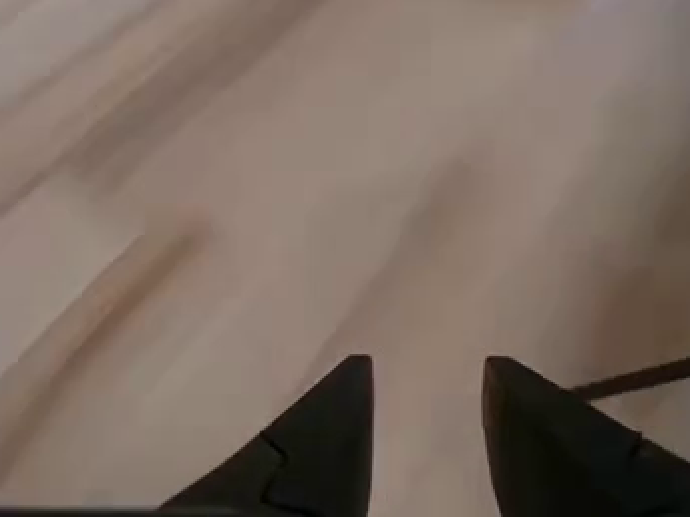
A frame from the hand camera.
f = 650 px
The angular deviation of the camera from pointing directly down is 29 deg.
